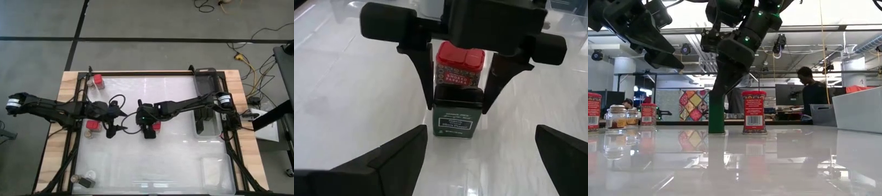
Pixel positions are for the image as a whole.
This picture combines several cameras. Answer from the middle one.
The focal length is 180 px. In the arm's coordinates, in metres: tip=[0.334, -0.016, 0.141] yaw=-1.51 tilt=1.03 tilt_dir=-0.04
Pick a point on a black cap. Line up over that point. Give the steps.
Black cap: at (458, 95)
Where the gripper would land: (457, 187)
Gap right in the image ≈ -0.010 m
Gap up in the image ≈ 0.076 m
Image right, in the arm's axes = (cos(yaw), sin(yaw)) = (cos(-1.51), sin(-1.51)) = (0.061, -0.998)
Image up, in the arm's axes = (-sin(yaw), cos(yaw)) = (0.998, 0.061)
Move = gap right * image right + gap up * image up = -0.010 * (0.061, -0.998) + 0.076 * (0.998, 0.061) = (0.075, 0.015) m
Target = tip + move = (0.334, -0.016) + (0.075, 0.015) = (0.409, -0.001) m
Length of the move = sqrt(0.075^2 + 0.015^2) = 0.076 m
Lined up before the move (within 0.02 m)? 0.076 >= 0.02, so no
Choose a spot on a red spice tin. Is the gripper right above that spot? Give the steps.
Red spice tin: at (460, 61)
Where the gripper would land: (457, 187)
Gap right in the image ≈ -0.010 m
Gap up in the image ≈ 0.135 m
Image right, in the arm's axes = (cos(yaw), sin(yaw)) = (cos(-1.51), sin(-1.51)) = (0.061, -0.998)
Image up, in the arm's axes = (-sin(yaw), cos(yaw)) = (0.998, 0.061)
Move = gap right * image right + gap up * image up = -0.010 * (0.061, -0.998) + 0.135 * (0.998, 0.061) = (0.134, 0.018) m
Target = tip + move = (0.334, -0.016) + (0.134, 0.018) = (0.468, 0.002) m
Length of the move = sqrt(0.134^2 + 0.018^2) = 0.135 m
Lined up (within 0.02 m)? 0.135 >= 0.02, so no
